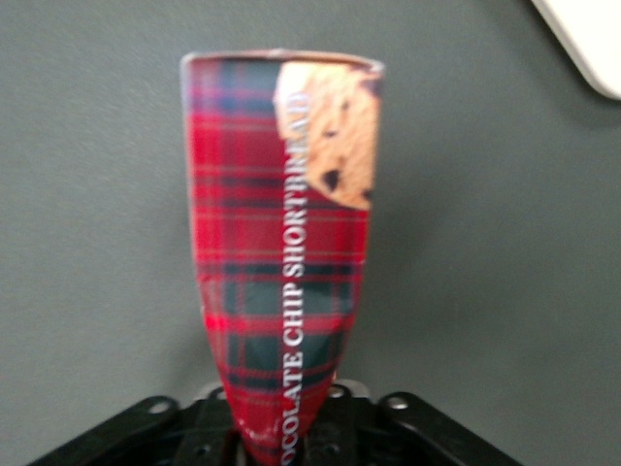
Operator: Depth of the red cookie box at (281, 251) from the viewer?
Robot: 0.080 m
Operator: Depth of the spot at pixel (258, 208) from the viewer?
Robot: 0.078 m
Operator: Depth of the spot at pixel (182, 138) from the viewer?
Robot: 0.160 m
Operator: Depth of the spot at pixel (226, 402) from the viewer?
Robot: 0.111 m
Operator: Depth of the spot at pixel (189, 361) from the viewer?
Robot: 0.184 m
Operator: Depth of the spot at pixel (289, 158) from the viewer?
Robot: 0.076 m
